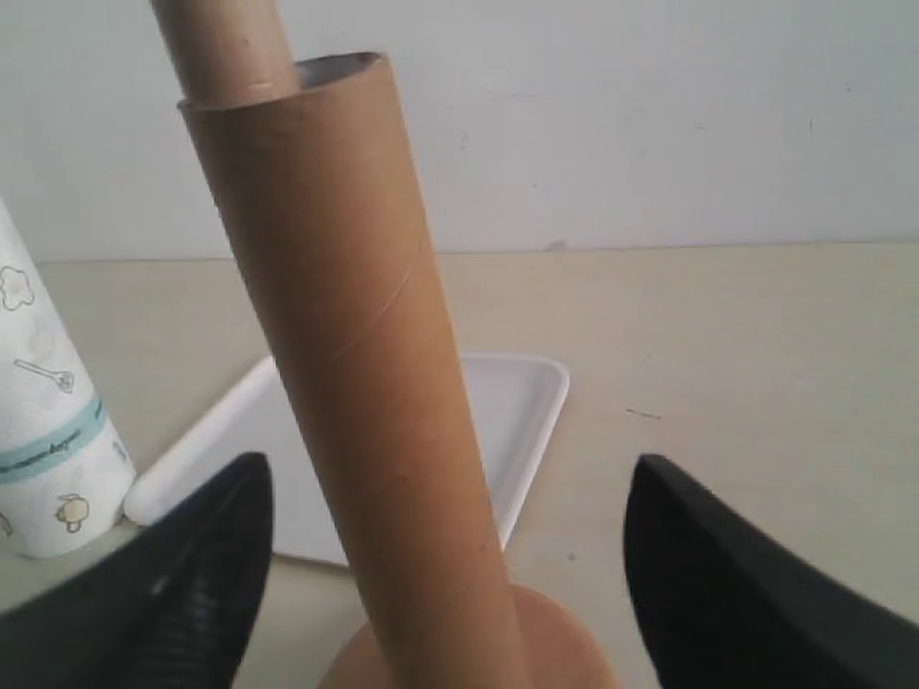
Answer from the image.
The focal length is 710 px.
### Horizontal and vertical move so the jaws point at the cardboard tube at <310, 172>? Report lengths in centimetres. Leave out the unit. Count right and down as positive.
[-3.0, -4.7]

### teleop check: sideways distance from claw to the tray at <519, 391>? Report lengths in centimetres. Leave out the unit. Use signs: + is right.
4.6

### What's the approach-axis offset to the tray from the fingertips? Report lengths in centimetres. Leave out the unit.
33.2

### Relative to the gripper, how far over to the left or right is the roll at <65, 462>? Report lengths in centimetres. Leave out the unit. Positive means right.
-23.2

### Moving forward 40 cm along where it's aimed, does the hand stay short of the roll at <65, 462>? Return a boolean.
false

